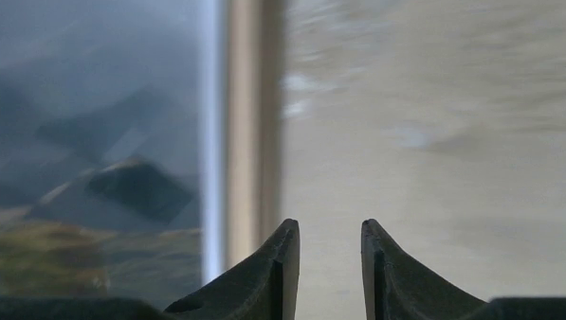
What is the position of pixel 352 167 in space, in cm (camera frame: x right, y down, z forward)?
(4.1, 0.4, 23.7)

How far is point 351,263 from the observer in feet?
0.820

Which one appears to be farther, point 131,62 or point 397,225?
point 131,62

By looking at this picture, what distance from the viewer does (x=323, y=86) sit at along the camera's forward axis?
23.5 cm

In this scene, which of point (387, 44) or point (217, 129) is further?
point (217, 129)

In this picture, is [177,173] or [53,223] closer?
[177,173]

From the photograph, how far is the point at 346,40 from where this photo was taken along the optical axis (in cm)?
22.5

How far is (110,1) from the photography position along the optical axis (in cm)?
27.4

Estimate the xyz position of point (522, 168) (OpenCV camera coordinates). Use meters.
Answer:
(0.125, 0.004, 0.201)

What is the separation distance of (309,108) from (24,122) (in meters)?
0.220

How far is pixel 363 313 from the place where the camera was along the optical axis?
254 mm

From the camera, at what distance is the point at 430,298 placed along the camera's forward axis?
7.4 centimetres

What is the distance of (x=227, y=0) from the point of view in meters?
0.245

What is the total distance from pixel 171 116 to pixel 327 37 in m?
0.114

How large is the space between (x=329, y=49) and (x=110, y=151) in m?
0.170

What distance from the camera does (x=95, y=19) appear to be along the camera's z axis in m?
0.281

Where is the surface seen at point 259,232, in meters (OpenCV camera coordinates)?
(-0.015, 0.047, 0.270)

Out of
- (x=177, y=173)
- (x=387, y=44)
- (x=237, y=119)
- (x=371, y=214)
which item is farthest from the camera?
(x=177, y=173)

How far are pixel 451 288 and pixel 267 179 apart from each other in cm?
18.6

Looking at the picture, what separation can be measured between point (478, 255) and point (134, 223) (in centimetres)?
23.3

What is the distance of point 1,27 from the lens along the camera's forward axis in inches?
12.33

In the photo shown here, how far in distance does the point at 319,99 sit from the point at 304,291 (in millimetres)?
124

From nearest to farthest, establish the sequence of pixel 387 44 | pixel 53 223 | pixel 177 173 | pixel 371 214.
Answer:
pixel 387 44 < pixel 371 214 < pixel 177 173 < pixel 53 223
